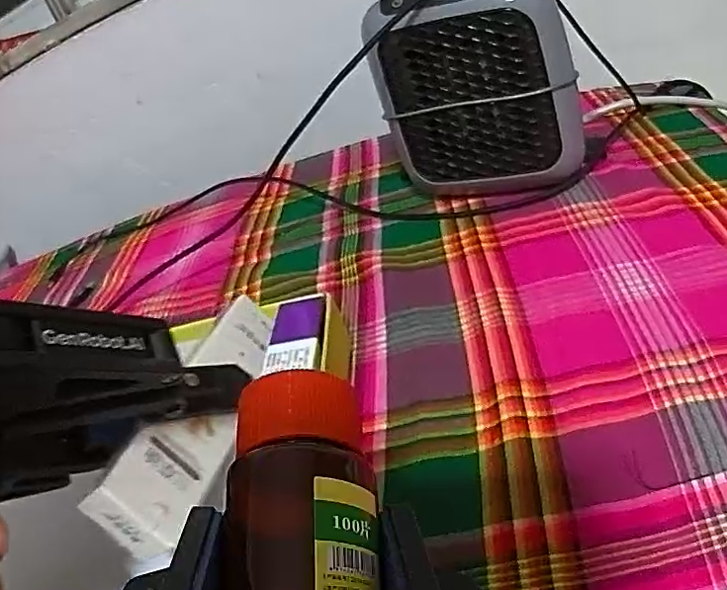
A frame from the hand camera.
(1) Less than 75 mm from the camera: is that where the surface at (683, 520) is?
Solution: No.
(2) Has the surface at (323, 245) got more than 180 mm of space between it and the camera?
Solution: Yes.
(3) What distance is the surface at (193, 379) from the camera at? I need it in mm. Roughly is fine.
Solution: 204
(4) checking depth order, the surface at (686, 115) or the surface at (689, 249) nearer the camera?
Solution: surface at (689, 249)
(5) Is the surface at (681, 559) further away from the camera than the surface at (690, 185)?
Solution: No.
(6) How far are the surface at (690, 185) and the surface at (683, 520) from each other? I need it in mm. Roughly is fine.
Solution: 223
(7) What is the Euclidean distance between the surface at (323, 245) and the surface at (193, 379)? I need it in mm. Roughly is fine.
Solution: 195
